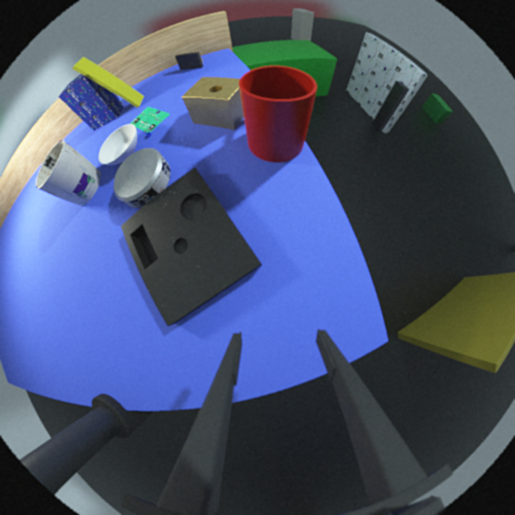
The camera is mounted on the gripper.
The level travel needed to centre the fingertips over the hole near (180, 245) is 13 centimeters.
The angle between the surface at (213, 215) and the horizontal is 0 degrees.
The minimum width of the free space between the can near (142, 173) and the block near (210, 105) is 8 centimeters.
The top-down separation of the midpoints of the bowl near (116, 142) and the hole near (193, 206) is 21 centimeters.
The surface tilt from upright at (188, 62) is 0 degrees.
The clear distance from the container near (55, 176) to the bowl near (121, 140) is 2 centimeters.
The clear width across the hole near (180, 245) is 2 centimeters.
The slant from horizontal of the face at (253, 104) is 90 degrees.
